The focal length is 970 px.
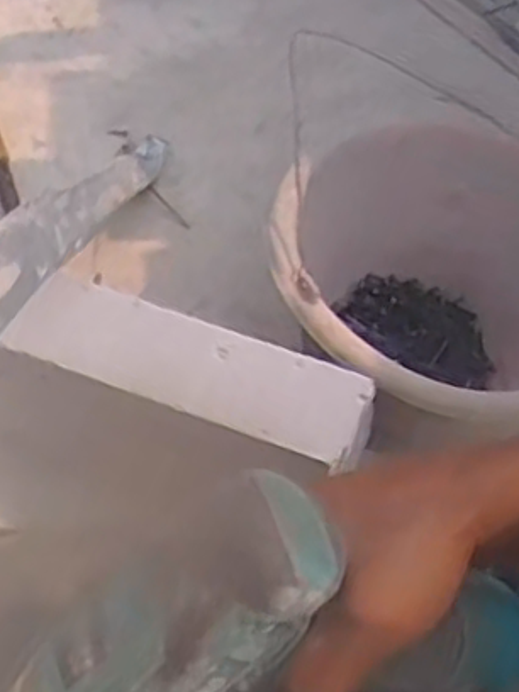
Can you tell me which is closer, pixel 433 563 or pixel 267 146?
pixel 433 563

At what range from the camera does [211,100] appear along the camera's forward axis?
108.6 cm

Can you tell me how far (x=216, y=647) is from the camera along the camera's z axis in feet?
0.984

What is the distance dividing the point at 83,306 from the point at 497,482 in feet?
1.369

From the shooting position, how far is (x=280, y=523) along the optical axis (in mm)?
294

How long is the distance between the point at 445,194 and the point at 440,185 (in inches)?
0.43

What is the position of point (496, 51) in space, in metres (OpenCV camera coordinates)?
(0.283, -0.352, 1.149)

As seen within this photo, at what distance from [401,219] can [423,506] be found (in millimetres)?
603

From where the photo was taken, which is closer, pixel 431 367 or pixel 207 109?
pixel 431 367

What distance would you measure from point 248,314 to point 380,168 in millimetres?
208

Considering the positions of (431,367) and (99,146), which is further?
(99,146)

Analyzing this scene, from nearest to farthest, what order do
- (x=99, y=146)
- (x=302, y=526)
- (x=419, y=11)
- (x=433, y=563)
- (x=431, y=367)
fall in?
1. (x=302, y=526)
2. (x=433, y=563)
3. (x=431, y=367)
4. (x=99, y=146)
5. (x=419, y=11)

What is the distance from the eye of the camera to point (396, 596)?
0.328m

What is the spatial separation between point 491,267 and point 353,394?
0.990 feet

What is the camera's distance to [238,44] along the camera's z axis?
3.694 feet

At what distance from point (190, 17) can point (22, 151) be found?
297 millimetres

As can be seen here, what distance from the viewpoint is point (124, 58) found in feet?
3.726

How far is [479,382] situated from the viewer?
3.068ft

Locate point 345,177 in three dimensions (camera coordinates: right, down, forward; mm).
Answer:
(79, -157, 895)

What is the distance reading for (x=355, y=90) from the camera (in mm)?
1060

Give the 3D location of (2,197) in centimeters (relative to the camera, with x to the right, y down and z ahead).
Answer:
(-27.1, -15.6, 100.6)

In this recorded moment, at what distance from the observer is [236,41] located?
1132mm

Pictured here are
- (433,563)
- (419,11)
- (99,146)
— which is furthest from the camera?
(419,11)
